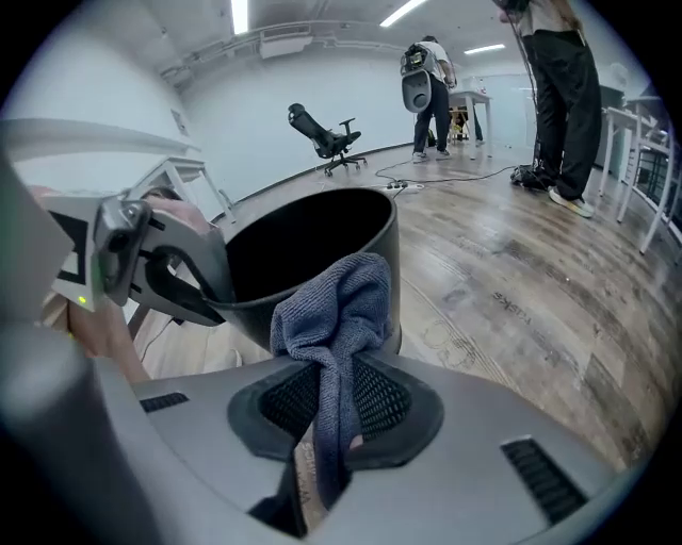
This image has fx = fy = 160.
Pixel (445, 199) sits 26.1 in from the camera.
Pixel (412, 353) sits 10.0 in from the camera.
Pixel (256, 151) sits 101.0 in from the camera.
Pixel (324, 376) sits 3.4 in from the camera.
